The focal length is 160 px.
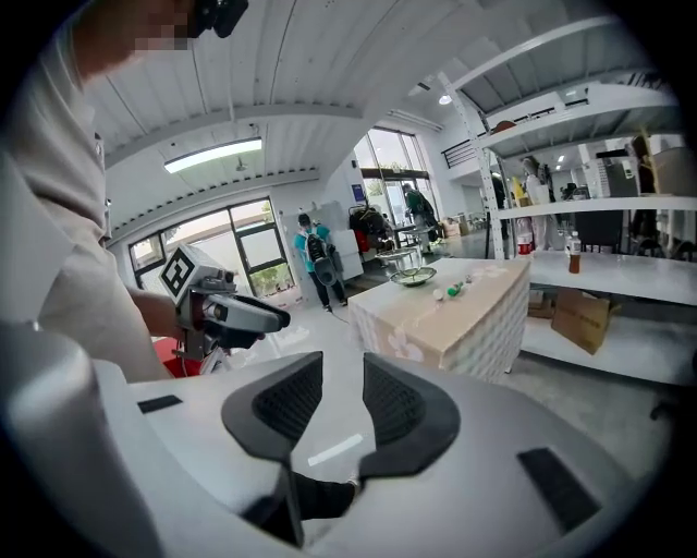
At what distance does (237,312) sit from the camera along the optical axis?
177 millimetres

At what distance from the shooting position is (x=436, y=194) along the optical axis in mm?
5307

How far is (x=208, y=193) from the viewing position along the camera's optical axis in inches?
99.91

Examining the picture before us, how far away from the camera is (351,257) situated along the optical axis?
11.408ft

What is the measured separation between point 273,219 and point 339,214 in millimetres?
1504

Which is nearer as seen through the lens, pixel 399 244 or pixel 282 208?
pixel 282 208

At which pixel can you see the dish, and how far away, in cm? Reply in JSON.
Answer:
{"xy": [414, 277], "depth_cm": 81.7}

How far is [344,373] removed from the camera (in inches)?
54.06

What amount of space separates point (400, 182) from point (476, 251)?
330.7 cm

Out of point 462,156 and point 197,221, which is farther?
point 462,156

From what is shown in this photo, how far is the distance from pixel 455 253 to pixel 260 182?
171.65 inches

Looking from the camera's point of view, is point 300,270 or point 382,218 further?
point 382,218

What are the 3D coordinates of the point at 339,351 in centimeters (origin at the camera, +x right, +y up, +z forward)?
(-7.5, -84.2, 170.3)

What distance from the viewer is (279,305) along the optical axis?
318.1 cm

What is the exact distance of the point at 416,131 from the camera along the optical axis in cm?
483.8

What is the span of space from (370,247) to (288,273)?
6.519ft

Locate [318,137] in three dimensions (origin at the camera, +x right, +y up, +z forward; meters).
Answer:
(-0.468, 2.326, 2.308)

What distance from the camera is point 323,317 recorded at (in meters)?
2.59
